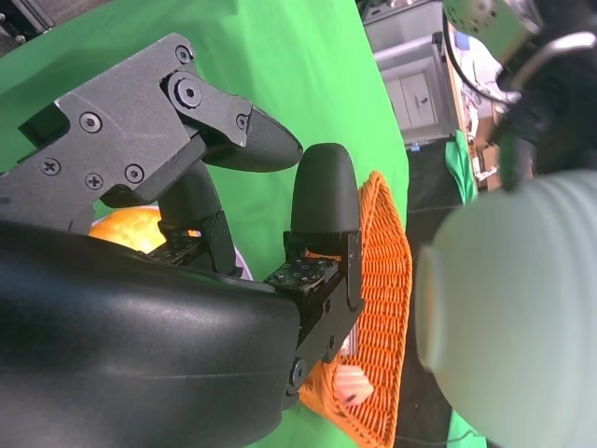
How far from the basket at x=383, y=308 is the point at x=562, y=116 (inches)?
about 12.6 in

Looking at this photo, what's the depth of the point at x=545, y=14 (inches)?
about 10.2 in

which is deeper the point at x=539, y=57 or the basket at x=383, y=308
the basket at x=383, y=308

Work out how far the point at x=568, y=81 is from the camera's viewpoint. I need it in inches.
about 9.9 in

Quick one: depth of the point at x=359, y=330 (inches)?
about 18.9 in

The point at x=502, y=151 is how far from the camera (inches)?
about 9.5 in

